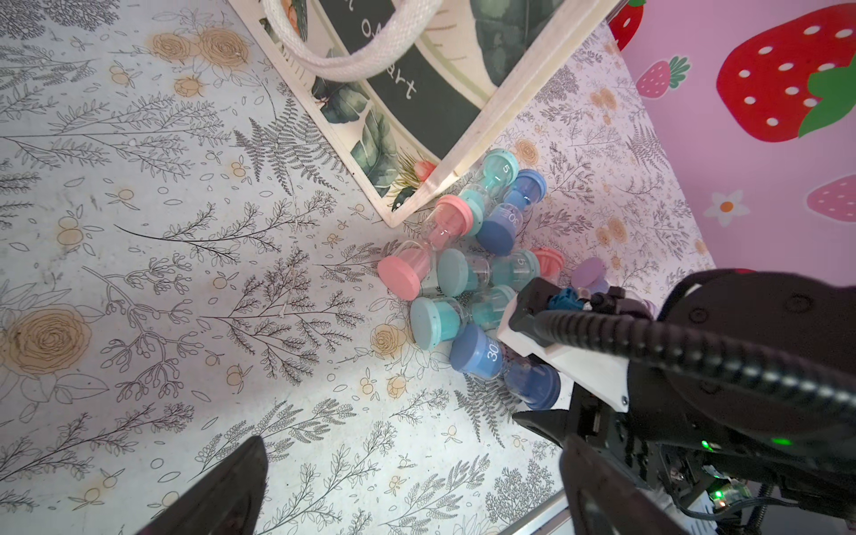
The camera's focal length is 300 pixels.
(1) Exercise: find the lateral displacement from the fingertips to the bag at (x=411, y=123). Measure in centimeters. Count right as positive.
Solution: -0.5
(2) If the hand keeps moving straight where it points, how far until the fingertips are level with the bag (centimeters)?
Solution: 20.1
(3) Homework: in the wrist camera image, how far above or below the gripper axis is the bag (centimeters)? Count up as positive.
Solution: 8.2
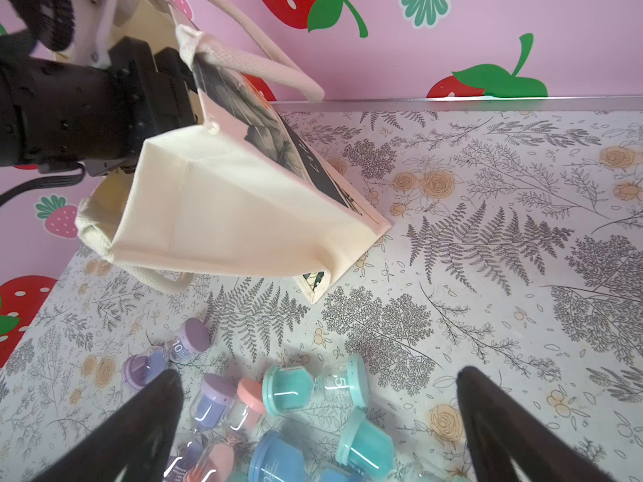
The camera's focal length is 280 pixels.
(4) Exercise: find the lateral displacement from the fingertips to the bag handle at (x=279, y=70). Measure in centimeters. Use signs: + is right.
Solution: -2.7
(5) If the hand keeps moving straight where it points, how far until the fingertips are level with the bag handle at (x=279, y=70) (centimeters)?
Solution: 14.8
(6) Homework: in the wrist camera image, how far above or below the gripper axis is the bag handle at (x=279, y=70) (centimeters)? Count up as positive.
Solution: 9.2
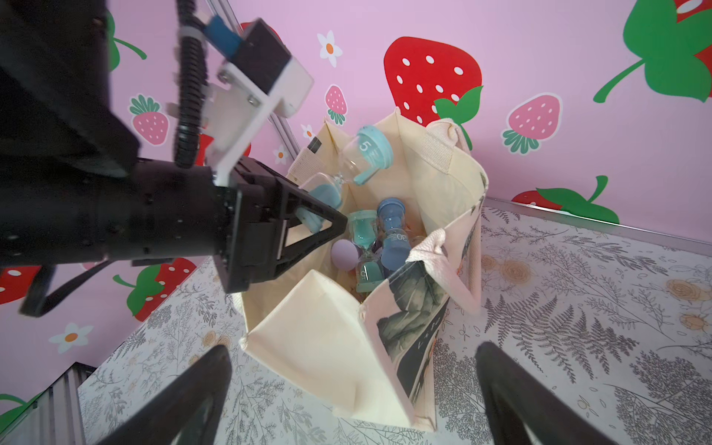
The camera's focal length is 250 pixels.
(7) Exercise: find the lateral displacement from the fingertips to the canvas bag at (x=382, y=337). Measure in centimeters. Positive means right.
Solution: 2.2
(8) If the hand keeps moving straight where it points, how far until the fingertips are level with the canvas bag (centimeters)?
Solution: 6.8
